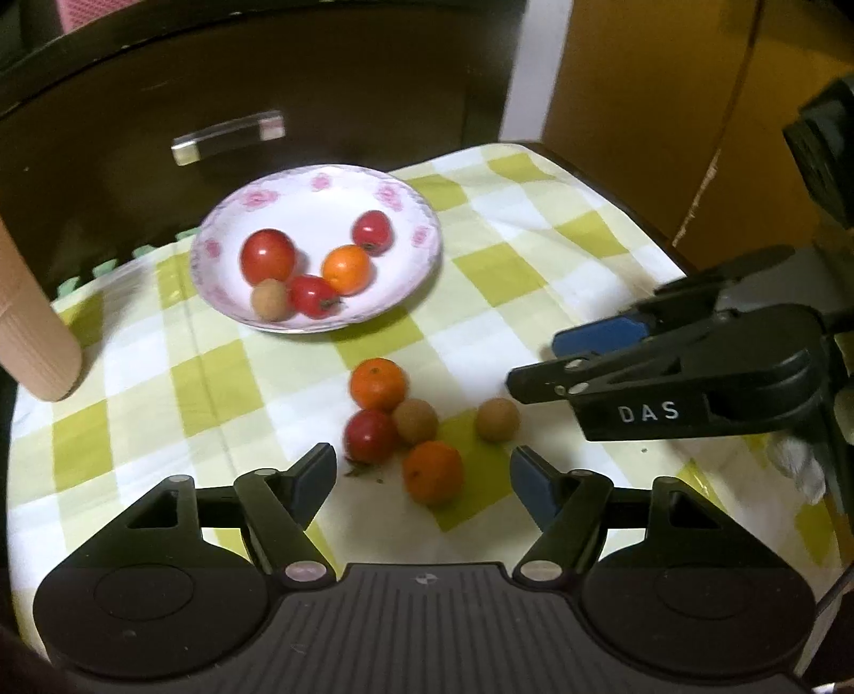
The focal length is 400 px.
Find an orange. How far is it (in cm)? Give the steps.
Position in the image: (432, 472)
Edge pixels: (426, 441), (440, 506)
Apparent span = √((440 − 426)² + (506 − 441)²) = 66 px
True span ≈ 3.5 cm
Depth = focal length × true span ÷ apparent span = 400 × 3.5 ÷ 66 = 21.2 cm
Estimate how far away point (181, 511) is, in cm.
7.2
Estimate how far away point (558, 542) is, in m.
0.069
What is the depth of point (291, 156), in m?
0.309
